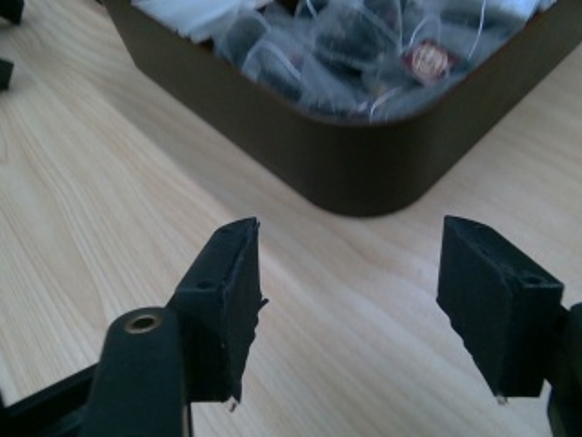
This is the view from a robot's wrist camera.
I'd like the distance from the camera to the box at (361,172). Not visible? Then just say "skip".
About 16.5 cm from the camera.
